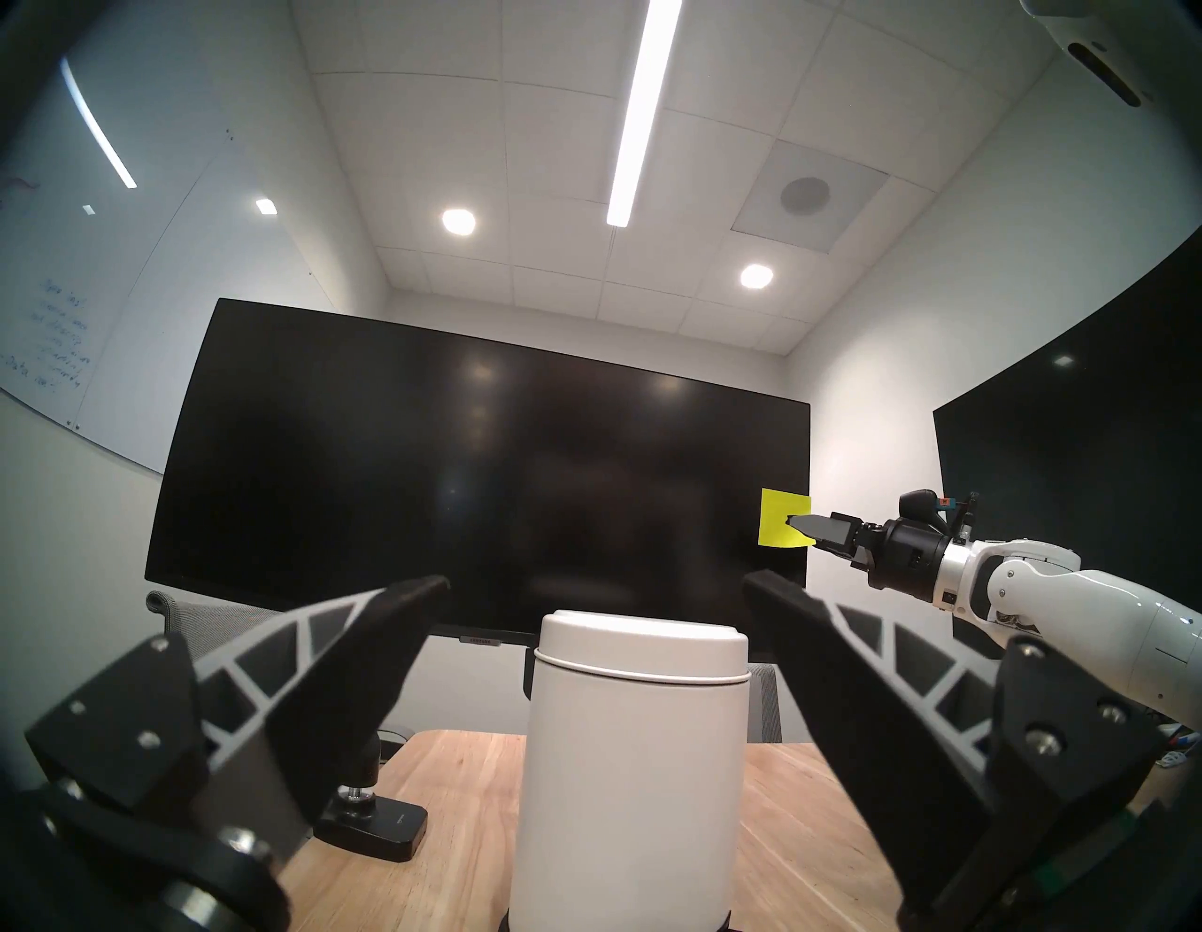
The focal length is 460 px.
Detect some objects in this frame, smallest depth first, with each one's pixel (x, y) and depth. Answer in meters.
1. white canister: [628, 818], 0.261 m
2. black stand base: [383, 828], 0.395 m
3. large black television: [314, 456], 0.501 m
4. gray mesh chair: [204, 628], 0.641 m
5. gray mesh chair: [764, 723], 1.146 m

